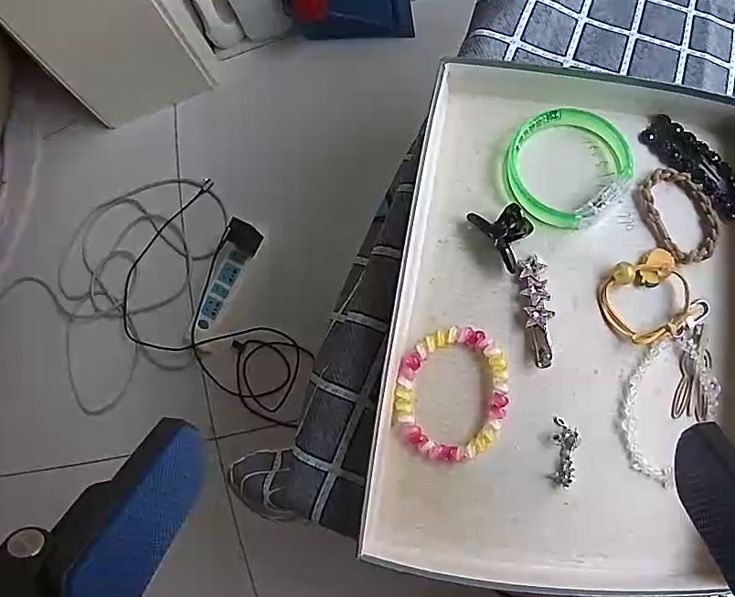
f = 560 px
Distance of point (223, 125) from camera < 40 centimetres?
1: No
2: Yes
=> 1
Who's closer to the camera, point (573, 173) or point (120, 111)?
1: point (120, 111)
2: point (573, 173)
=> 2
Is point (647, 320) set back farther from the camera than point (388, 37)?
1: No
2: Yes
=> 1
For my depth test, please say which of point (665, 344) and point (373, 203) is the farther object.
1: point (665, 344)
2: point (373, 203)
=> 2
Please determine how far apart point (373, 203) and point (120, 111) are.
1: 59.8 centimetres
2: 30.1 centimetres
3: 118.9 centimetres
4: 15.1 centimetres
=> 1
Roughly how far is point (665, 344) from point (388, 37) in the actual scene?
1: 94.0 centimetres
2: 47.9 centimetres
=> 1
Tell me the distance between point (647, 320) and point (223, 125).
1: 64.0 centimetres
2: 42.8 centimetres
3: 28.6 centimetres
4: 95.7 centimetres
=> 4
